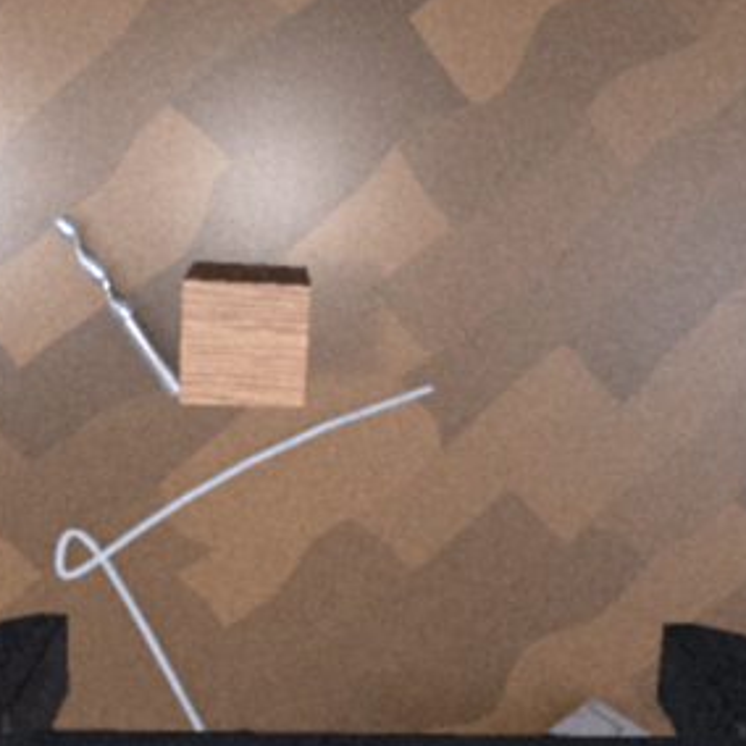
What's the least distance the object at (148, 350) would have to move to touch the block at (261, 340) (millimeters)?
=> 5
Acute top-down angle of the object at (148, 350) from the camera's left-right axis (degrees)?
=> 59
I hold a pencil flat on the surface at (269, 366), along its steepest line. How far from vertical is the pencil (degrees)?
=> 90
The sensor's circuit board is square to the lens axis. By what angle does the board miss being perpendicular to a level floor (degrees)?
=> 73
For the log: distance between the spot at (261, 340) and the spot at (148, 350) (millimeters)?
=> 63
